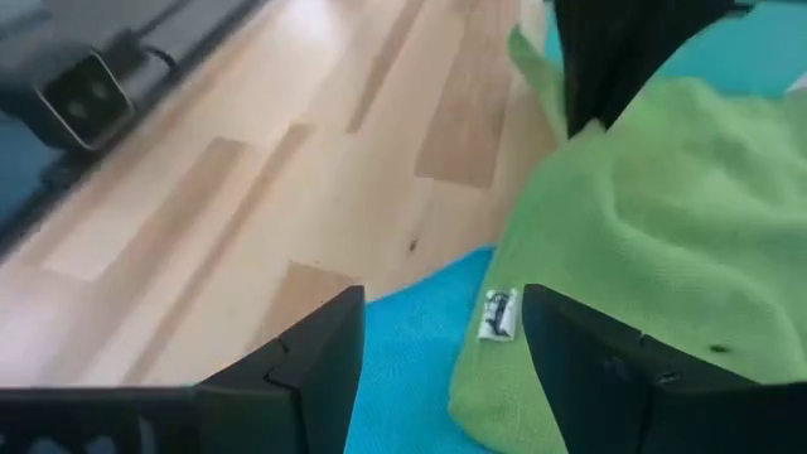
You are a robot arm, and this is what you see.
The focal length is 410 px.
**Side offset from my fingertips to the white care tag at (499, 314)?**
3.0 cm right

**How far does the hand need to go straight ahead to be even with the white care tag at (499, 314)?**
5.5 cm

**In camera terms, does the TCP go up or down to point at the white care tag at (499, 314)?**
down

